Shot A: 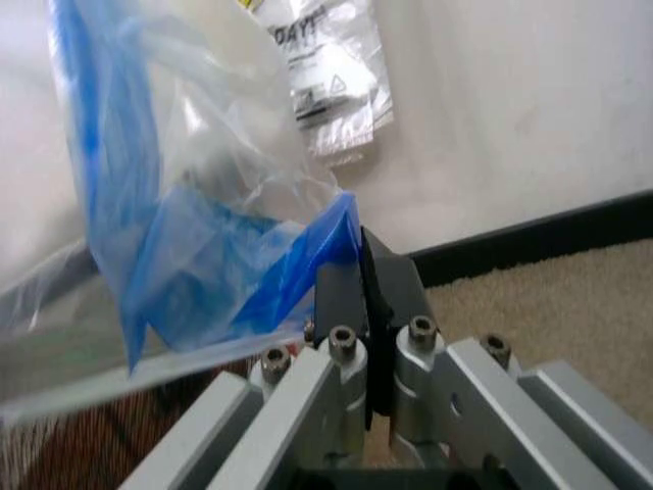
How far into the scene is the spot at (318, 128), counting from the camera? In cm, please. Maybe 39.0 cm.
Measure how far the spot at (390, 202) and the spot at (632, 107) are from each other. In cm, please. Approximately 29.8 cm.
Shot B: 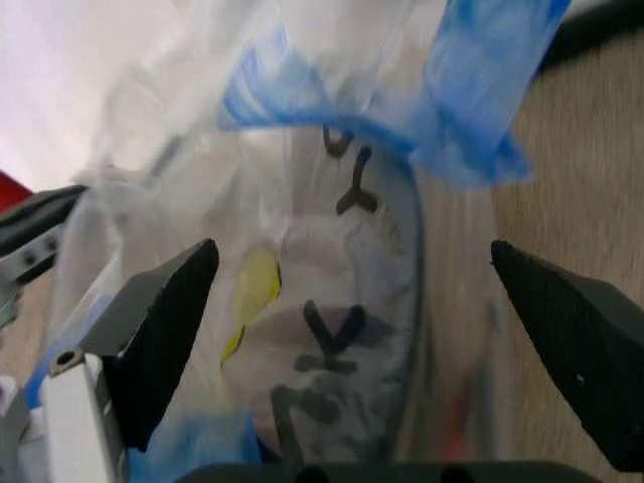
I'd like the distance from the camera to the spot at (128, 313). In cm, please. It's about 7.7 cm away.
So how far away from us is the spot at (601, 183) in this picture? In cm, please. 31.1 cm.
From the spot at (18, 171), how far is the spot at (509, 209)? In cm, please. It's about 89.0 cm.
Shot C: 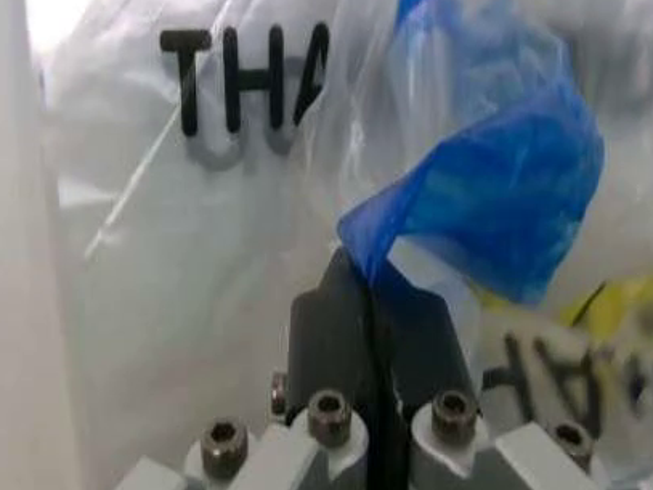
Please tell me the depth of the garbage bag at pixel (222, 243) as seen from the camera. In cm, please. Maybe 22.1 cm.
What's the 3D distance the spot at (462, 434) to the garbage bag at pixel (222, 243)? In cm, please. Just about 15.0 cm.
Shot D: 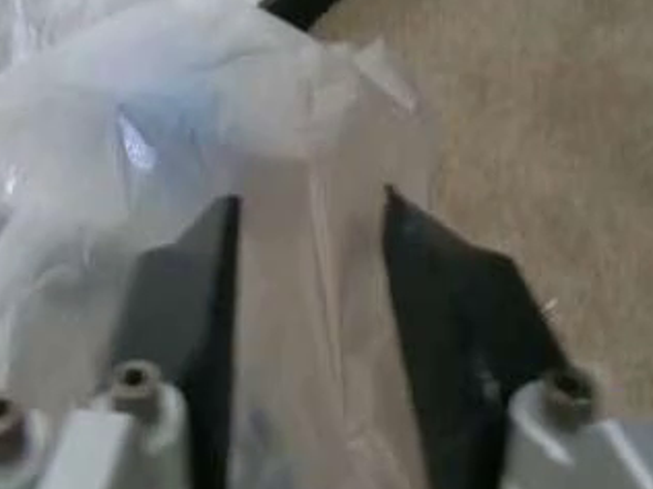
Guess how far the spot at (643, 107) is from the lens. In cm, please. I'd estimate 51.3 cm.
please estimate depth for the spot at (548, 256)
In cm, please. About 46.6 cm.
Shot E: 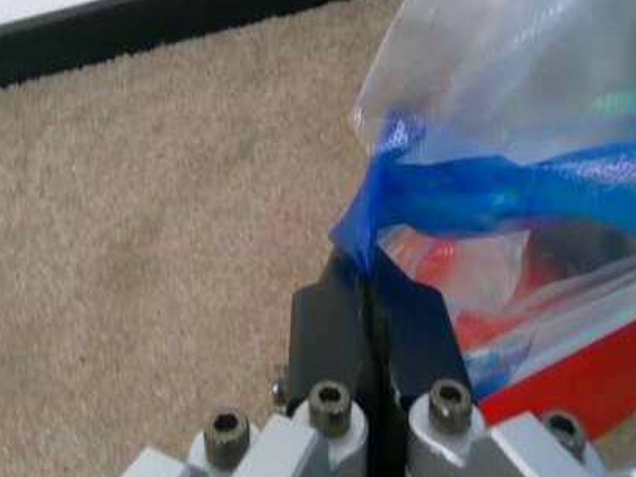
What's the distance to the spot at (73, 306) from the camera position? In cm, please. Depth: 39.8 cm.
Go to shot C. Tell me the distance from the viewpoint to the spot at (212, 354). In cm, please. I'd say 23.3 cm.
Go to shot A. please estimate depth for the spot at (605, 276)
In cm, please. About 38.7 cm from the camera.
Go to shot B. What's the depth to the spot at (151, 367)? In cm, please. Maybe 7.8 cm.
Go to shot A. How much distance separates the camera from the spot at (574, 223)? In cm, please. Roughly 43.7 cm from the viewpoint.
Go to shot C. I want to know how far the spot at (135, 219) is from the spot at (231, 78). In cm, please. Looks like 5.6 cm.
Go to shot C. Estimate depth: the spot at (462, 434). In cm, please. It's 9.0 cm away.
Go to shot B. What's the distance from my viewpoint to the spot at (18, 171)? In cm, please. Roughly 66.9 cm.
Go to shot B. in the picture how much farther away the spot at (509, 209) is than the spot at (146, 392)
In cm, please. Depth difference is 27.3 cm.
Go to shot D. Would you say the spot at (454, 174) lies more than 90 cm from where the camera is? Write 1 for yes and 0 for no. 0
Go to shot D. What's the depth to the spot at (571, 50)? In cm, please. Its depth is about 55.3 cm.
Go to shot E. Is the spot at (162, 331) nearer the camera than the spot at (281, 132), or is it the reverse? Going with the spot at (162, 331).
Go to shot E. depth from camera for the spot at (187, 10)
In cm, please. It's about 51.3 cm away.
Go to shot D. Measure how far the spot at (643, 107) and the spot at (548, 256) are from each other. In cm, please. Just about 12.4 cm.
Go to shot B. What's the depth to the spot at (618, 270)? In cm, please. Around 27.8 cm.
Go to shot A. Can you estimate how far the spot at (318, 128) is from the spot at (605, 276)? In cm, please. About 36.6 cm.
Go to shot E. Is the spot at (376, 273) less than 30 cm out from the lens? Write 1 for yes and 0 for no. 1
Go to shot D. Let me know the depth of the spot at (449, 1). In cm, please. 60.8 cm from the camera.
